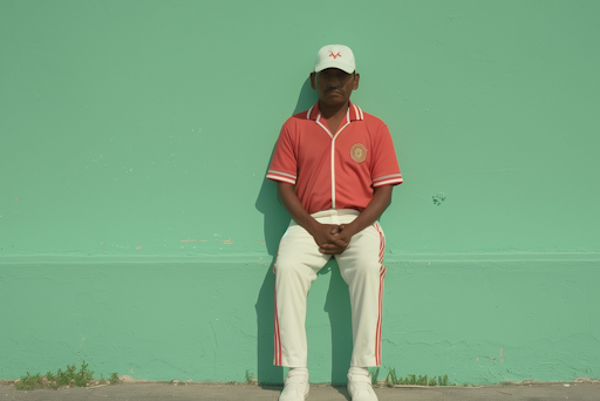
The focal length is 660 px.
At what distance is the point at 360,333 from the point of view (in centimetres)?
343

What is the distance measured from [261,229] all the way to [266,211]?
0.10 m

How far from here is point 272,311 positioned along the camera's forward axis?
12.2 ft

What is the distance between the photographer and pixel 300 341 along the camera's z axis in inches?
137

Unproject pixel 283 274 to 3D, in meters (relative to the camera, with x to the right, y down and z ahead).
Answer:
(-0.09, 0.39, 3.44)

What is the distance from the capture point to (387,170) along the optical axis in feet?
11.7

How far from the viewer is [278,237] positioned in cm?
378

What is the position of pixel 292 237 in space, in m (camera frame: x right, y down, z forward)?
(-0.04, 0.20, 3.53)

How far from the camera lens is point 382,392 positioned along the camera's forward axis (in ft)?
11.7

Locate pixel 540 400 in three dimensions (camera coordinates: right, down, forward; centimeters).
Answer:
(125, 104, 338)

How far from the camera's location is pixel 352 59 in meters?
3.50

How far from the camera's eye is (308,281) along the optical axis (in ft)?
11.6

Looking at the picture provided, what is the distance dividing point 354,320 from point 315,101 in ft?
4.08

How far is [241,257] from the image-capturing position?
12.2 ft

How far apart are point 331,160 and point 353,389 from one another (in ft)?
3.96

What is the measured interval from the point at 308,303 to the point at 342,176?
73cm

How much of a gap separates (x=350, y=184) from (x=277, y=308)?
2.52 feet

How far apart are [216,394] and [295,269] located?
0.83 meters
